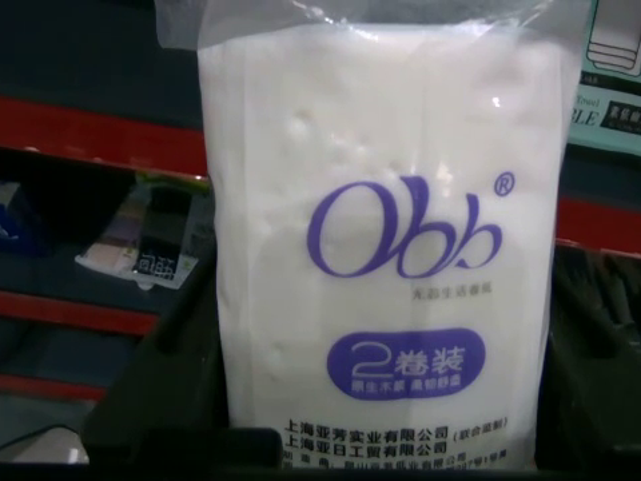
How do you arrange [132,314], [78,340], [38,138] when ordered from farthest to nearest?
[78,340], [132,314], [38,138]

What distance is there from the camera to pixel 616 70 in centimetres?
35.2

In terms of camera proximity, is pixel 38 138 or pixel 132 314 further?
pixel 132 314

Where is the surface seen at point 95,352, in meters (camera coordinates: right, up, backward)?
(-0.528, -0.261, -1.049)

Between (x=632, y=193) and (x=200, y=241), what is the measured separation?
578 millimetres

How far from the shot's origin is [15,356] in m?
1.030

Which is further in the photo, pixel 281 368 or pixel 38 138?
pixel 38 138

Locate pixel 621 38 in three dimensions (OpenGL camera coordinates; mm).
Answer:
(244, 164, -353)

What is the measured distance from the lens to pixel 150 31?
40.0 centimetres

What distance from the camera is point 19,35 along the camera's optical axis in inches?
14.73

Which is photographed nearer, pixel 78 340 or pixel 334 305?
pixel 334 305

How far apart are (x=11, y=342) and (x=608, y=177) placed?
1.204 metres

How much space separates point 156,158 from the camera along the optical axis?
0.344m

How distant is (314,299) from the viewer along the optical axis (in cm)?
7.5

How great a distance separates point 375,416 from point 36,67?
1.321 feet

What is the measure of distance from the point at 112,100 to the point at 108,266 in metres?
0.427

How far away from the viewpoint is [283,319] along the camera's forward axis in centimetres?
7.7

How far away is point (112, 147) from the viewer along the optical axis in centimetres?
34.3

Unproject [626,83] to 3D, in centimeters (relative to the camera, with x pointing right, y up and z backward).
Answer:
(24.9, 12.8, -35.4)

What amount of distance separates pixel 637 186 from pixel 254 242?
40.4 cm

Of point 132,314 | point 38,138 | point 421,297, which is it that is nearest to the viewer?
point 421,297

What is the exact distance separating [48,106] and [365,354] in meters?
0.358

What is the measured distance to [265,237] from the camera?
74mm
